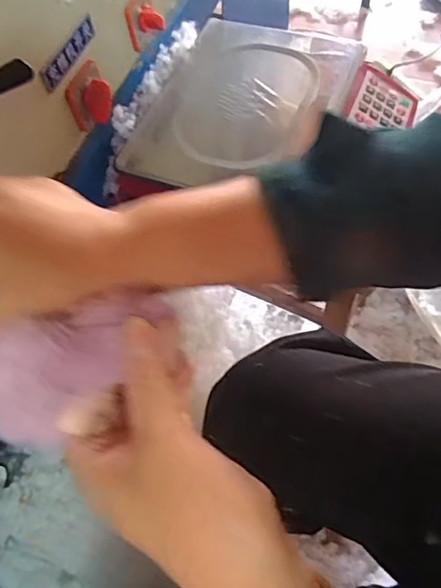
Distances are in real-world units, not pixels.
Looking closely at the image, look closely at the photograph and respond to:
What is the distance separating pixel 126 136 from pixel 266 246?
40.9 centimetres

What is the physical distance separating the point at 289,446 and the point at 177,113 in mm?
408

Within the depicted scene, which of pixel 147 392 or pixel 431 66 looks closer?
pixel 147 392

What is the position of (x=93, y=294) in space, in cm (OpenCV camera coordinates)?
(-6.2, 0.0, 25.5)

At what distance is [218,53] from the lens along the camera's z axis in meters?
0.675

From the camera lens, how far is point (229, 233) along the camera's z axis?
26.9 cm

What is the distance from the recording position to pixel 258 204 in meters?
0.274

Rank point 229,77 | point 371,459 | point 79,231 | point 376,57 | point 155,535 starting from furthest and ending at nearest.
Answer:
point 376,57 > point 229,77 > point 371,459 > point 79,231 > point 155,535

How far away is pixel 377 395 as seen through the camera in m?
0.430

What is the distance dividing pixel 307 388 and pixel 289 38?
47.8 cm

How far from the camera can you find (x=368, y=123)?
65.5 cm

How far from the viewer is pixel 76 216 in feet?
0.855

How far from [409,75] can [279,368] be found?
117.3 cm

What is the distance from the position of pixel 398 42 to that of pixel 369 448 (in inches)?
56.56

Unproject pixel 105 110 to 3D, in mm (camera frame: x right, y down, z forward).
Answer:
(-131, -210, 583)

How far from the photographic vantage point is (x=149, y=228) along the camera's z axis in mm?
263

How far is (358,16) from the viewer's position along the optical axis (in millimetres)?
1510

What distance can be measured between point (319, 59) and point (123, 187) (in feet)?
1.010

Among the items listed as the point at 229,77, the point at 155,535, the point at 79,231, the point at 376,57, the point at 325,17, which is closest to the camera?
the point at 155,535

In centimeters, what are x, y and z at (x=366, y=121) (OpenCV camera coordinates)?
(18.6, -22.0, 65.1)

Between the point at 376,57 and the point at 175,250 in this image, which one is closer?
the point at 175,250

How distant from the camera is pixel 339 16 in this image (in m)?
1.507

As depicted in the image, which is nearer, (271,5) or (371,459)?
(371,459)
